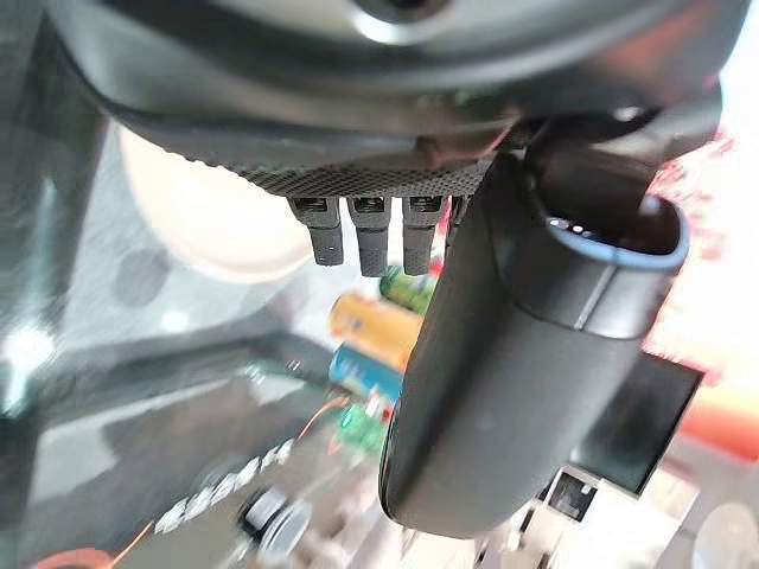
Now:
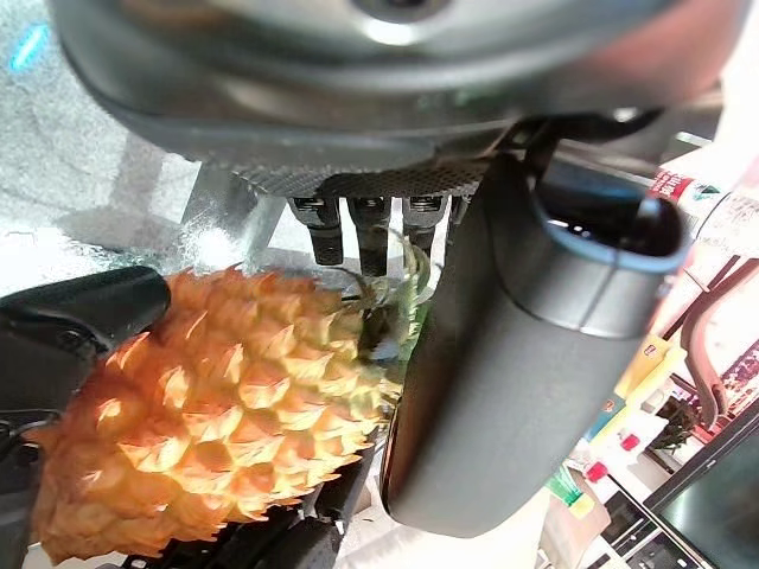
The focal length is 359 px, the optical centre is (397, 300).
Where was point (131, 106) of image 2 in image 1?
on the gripper
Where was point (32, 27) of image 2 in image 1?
out of view
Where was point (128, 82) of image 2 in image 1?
on the gripper
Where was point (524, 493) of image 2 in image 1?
on the gripper
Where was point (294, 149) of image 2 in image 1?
on the gripper
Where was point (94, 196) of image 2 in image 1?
out of view
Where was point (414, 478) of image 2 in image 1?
on the gripper
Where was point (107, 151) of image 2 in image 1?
out of view
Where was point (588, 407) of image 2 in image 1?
on the gripper
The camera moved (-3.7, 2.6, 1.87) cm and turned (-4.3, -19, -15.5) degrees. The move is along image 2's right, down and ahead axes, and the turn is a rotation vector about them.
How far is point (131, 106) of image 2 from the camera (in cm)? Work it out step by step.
In image 1: it moves with the camera, so can't triangulate
Depth by eye ≈ 4.9 cm
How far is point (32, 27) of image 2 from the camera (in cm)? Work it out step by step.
In image 1: out of view, so can't triangulate
Depth by eye ≈ 14.4 cm
